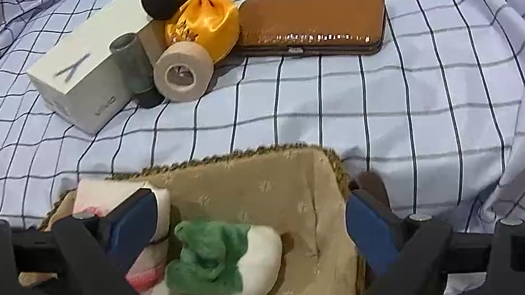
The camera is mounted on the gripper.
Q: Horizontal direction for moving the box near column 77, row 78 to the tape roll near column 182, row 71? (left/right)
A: right
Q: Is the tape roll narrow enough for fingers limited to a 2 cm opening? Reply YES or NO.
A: NO
